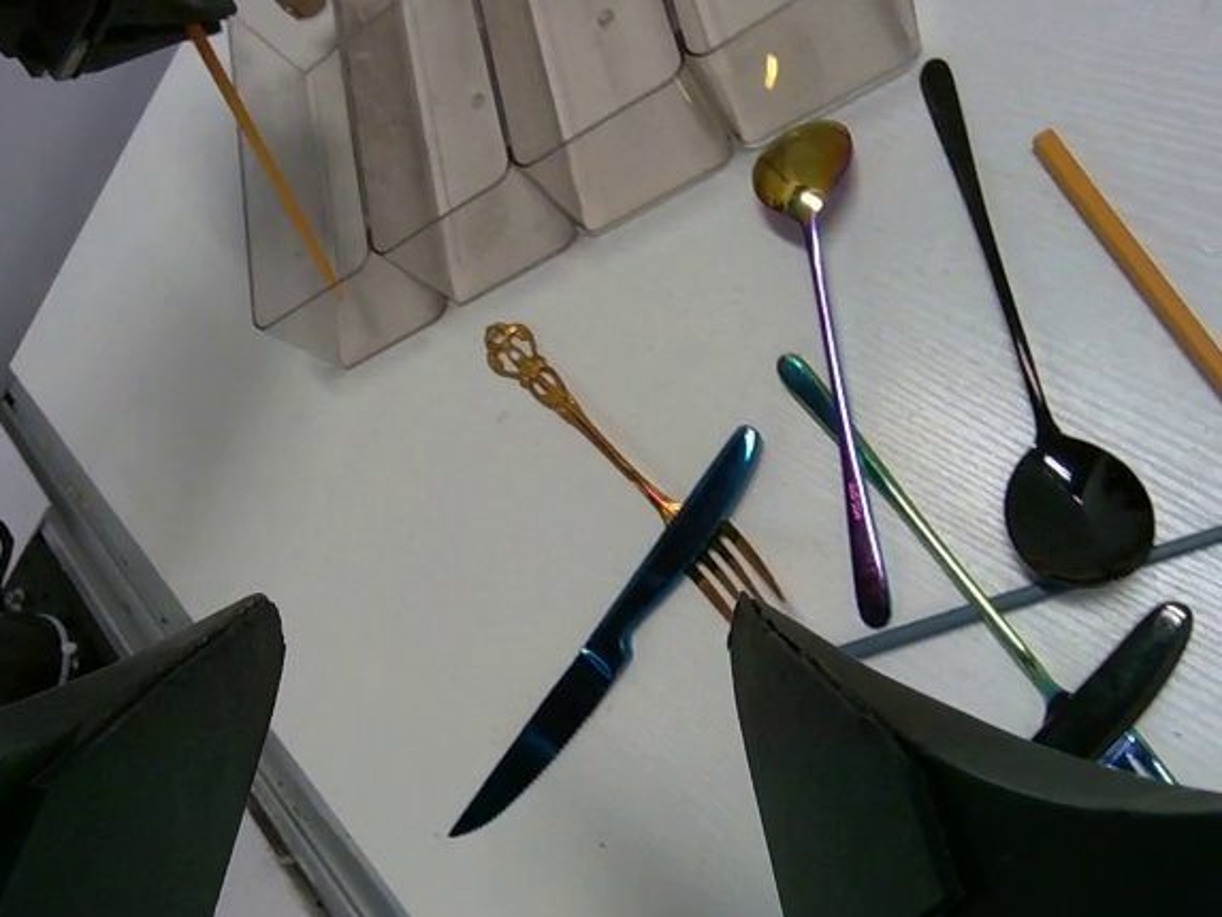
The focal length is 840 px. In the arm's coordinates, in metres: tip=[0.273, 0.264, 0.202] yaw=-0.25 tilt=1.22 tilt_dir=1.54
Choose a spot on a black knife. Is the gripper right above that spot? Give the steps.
Black knife: at (604, 655)
Going straight down, the gripper lands at: (787, 691)
Error right in the image ~ -0.072 m
Error up in the image ~ 0.017 m
Image right, in the arm's axes = (cos(yaw), sin(yaw)) = (cos(-0.25), sin(-0.25)) = (0.969, -0.247)
Image up, in the arm's axes = (-sin(yaw), cos(yaw)) = (0.247, 0.969)
Move = error right * image right + error up * image up = -0.072 * (0.969, -0.247) + 0.017 * (0.247, 0.969) = (-0.066, 0.034) m
New position = tip + move = (0.273, 0.264) + (-0.066, 0.034) = (0.207, 0.298) m
Distance to move = sqrt((-0.066)**2 + 0.034**2) = 0.074 m
Lined up (within 0.02 m)? 0.074 >= 0.02, so no
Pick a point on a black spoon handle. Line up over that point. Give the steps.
Black spoon handle: at (939, 86)
Going straight down, the gripper lands at: (787, 691)
Error right in the image ~ 0.078 m
Error up in the image ~ 0.224 m
Image right, in the arm's axes = (cos(yaw), sin(yaw)) = (cos(-0.25), sin(-0.25)) = (0.969, -0.247)
Image up, in the arm's axes = (-sin(yaw), cos(yaw)) = (0.247, 0.969)
Move = error right * image right + error up * image up = 0.078 * (0.969, -0.247) + 0.224 * (0.247, 0.969) = (0.131, 0.198) m
New position = tip + move = (0.273, 0.264) + (0.131, 0.198) = (0.404, 0.462) m
Distance to move = sqrt(0.131**2 + 0.198**2) = 0.237 m
Lined up before the move (within 0.02 m)? 0.237 >= 0.02, so no
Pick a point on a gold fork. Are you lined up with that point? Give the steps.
Gold fork: at (512, 350)
Going straight down, the gripper lands at: (787, 691)
Error right in the image ~ -0.118 m
Error up in the image ~ 0.164 m
Image right, in the arm's axes = (cos(yaw), sin(yaw)) = (cos(-0.25), sin(-0.25)) = (0.969, -0.247)
Image up, in the arm's axes = (-sin(yaw), cos(yaw)) = (0.247, 0.969)
Move = error right * image right + error up * image up = -0.118 * (0.969, -0.247) + 0.164 * (0.247, 0.969) = (-0.074, 0.188) m
New position = tip + move = (0.273, 0.264) + (-0.074, 0.188) = (0.199, 0.452) m
Distance to move = sqrt((-0.074)**2 + 0.188**2) = 0.202 m
Lined up (within 0.02 m)? 0.202 >= 0.02, so no
